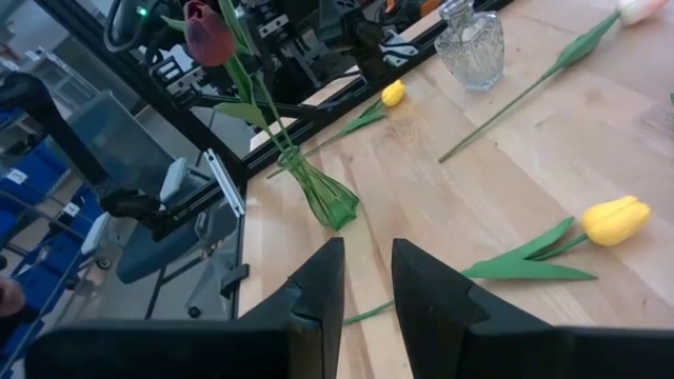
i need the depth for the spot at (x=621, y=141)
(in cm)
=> About 33.6 cm
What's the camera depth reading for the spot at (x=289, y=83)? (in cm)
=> About 291.7 cm
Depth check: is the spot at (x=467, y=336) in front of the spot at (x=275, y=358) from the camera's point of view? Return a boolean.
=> False
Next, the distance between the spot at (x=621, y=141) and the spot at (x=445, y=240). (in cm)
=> About 19.9 cm
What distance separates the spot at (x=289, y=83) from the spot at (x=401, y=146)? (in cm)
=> About 259.1 cm
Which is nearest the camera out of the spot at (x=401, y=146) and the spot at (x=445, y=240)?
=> The spot at (x=445, y=240)
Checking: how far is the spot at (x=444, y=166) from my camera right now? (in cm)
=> About 45.0 cm
